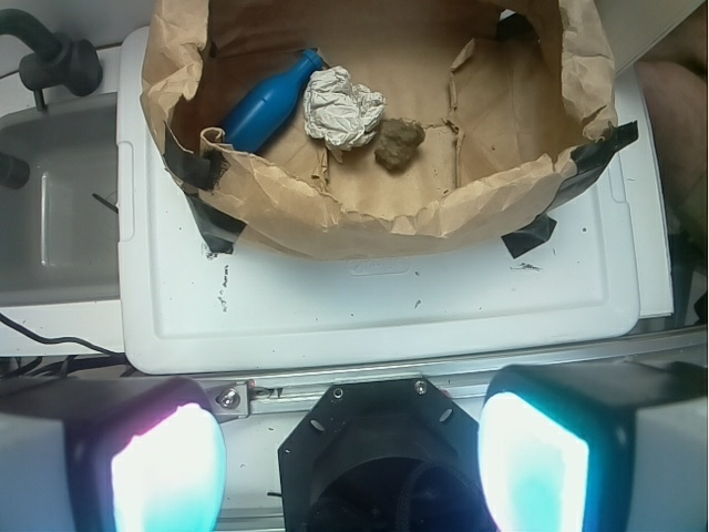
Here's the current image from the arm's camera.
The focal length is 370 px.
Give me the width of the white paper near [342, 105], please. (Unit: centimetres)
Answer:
Somewhere near 6.0 cm.
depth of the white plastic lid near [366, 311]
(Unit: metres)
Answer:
Looks like 0.283 m.
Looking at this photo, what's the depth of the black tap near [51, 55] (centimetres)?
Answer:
The depth is 27.4 cm.
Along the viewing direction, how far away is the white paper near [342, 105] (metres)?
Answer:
I'd say 0.255 m.
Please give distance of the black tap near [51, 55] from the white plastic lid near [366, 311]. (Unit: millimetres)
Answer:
Just about 334 mm.
